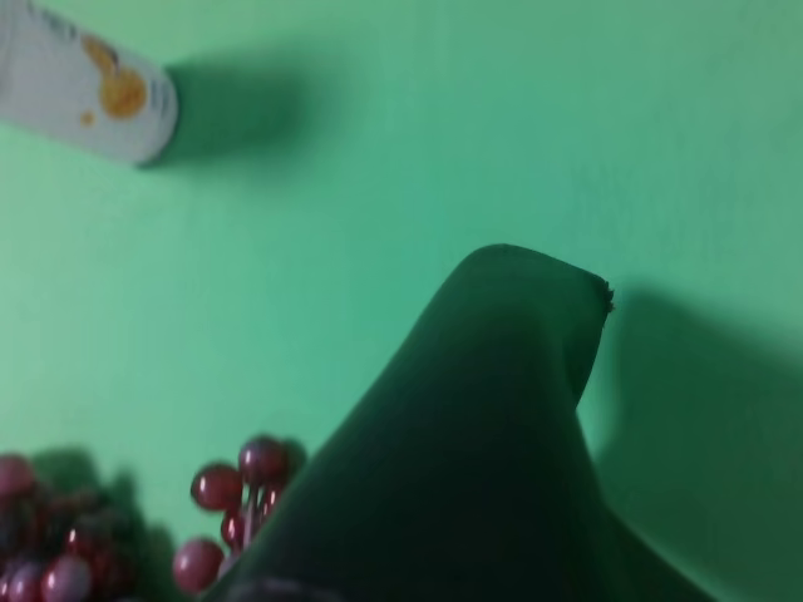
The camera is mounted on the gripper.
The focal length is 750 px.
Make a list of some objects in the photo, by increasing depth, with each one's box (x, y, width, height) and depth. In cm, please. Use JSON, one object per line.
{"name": "red grape bunch", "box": [173, 435, 118, 159], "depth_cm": 27.6}
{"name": "white bottle", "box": [0, 0, 178, 164], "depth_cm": 30.4}
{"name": "red grape bunch", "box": [0, 454, 137, 148], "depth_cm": 30.5}

